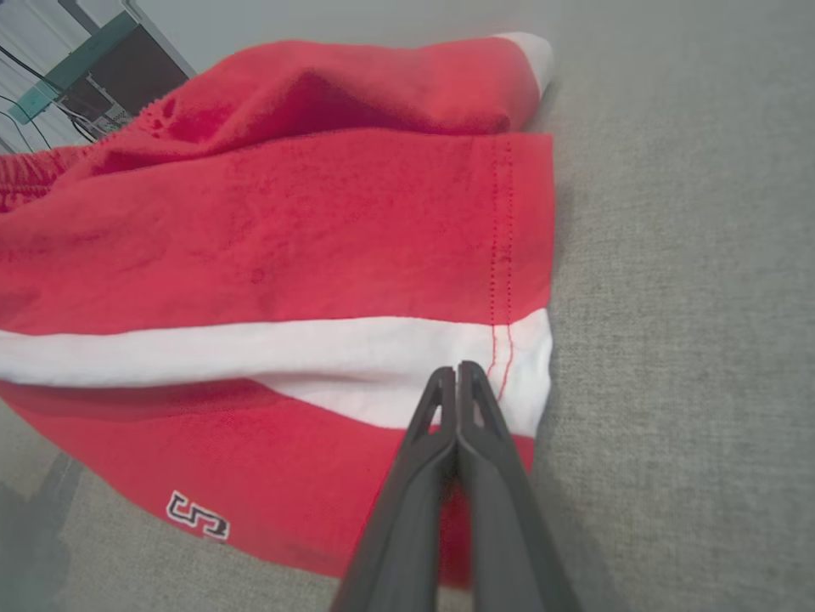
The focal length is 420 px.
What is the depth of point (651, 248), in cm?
11.4
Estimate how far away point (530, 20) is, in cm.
22.6
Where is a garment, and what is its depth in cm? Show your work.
Pixel: (208, 281)
Opposite edges: (224, 59), (238, 547)
Apparent span = √((238 - 224)² + (547 - 59)²) = 488 px
Real span ≈ 14.5 cm
Depth = focal length × real span / apparent span = 420 × 14.5 / 488 = 12.5 cm
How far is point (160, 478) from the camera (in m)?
0.117
